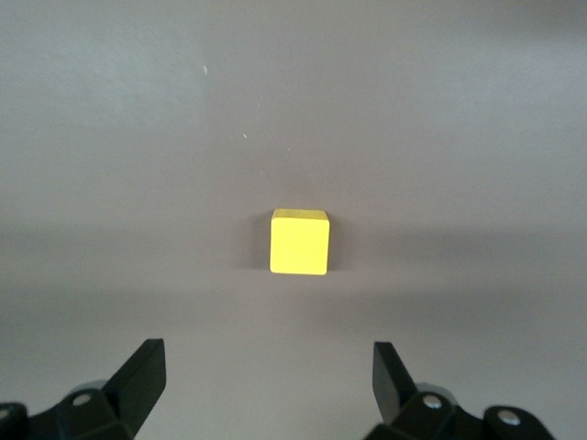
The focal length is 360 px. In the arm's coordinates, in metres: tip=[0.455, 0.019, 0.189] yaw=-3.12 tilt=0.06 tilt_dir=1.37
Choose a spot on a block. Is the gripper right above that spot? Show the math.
Block: at (298, 242)
Going straight down, the gripper lands at: (283, 262)
Error right in the image ~ 0.013 m
Error up in the image ~ 0.017 m
Image right, in the arm's axes = (cos(yaw), sin(yaw)) = (cos(-3.12), sin(-3.12)) = (-1.000, -0.022)
Image up, in the arm's axes = (-sin(yaw), cos(yaw)) = (0.022, -1.000)
Move = error right * image right + error up * image up = 0.013 * (-1.000, -0.022) + 0.017 * (0.022, -1.000) = (-0.013, -0.017) m
Goal = tip + move = (0.455, 0.019) + (-0.013, -0.017) = (0.442, 0.002) m
Length of the move = sqrt((-0.013)**2 + (-0.017)**2) = 0.021 m
Lined up (within 0.02 m)? 0.021 >= 0.02, so no
